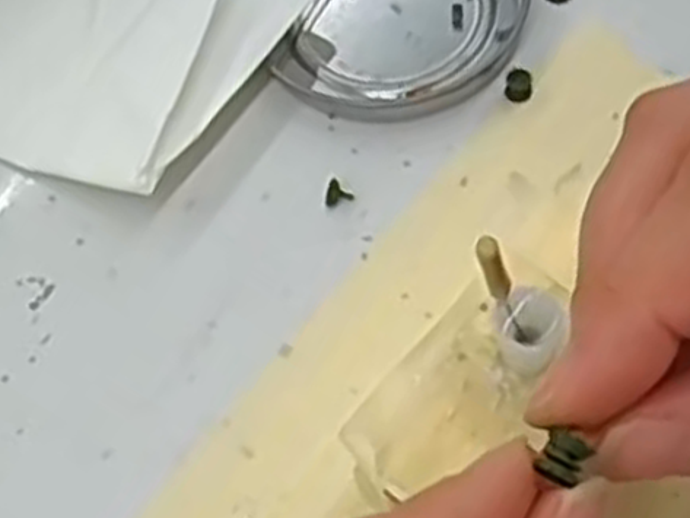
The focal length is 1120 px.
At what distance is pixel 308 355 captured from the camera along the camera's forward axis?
0.277 meters

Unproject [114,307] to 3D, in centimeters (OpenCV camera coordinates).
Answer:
(-5.8, 1.2, 29.0)

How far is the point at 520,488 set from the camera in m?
0.151

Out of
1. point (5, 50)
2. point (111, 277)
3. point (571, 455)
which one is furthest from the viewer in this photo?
point (5, 50)

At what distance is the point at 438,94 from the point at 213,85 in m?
0.060

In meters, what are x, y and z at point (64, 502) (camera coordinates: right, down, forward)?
(-0.064, 0.056, 0.268)

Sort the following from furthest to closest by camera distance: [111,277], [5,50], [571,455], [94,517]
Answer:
[5,50]
[111,277]
[94,517]
[571,455]

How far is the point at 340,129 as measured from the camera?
0.306 meters

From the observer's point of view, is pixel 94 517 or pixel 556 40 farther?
pixel 556 40

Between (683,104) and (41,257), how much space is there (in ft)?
0.613

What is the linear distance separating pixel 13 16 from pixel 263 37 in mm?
76

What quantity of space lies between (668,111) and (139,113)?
0.166 metres

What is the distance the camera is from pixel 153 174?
11.36 inches

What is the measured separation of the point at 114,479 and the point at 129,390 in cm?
2.2

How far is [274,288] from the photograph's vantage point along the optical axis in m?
0.286

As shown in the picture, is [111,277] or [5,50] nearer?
[111,277]

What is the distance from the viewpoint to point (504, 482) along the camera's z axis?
0.493 feet

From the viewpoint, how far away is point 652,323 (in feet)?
0.484

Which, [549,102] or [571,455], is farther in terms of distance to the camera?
[549,102]

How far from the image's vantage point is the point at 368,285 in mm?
283

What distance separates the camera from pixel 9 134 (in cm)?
31.5

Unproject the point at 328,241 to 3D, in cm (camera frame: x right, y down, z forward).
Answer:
(-0.4, -0.5, 29.0)

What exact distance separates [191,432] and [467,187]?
3.65 inches
